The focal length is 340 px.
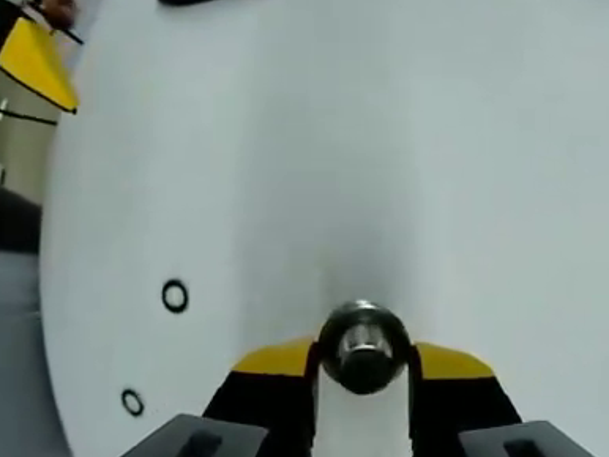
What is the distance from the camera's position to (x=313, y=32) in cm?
18.9

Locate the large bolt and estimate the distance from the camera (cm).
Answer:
(363,349), 9.7 cm

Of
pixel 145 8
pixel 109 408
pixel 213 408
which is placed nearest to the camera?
pixel 213 408

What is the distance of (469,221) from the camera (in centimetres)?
15.8

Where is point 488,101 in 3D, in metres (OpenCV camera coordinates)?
(0.107, -0.074, 0.165)

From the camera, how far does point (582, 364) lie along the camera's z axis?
133 millimetres

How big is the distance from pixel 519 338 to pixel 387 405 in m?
0.078

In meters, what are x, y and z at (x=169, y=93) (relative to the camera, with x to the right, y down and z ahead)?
(-0.093, -0.087, 0.198)

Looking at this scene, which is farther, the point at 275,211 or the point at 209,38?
the point at 209,38

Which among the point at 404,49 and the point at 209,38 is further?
the point at 209,38

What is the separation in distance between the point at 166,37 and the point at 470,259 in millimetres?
255

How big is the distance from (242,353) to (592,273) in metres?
0.203

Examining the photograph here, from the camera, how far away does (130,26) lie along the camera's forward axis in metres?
0.219

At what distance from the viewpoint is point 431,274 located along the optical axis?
15.7 centimetres

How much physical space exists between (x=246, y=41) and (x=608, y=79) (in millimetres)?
268

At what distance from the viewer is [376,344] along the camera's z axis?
0.099 m

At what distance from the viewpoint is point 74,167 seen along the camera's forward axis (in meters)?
0.204

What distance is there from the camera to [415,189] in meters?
0.165
